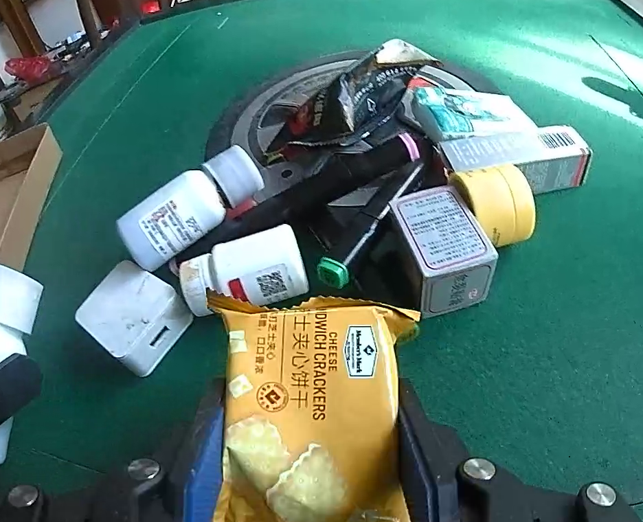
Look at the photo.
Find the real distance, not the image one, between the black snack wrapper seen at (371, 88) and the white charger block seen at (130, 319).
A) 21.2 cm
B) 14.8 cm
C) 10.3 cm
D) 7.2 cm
A
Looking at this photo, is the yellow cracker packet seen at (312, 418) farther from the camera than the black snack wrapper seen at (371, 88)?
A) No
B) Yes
A
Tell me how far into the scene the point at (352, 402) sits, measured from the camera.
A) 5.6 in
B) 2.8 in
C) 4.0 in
C
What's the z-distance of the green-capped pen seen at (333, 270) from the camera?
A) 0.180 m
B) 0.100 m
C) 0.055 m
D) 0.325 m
A
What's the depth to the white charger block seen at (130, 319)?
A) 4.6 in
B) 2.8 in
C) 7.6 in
C
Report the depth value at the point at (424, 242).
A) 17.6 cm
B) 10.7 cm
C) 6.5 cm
A
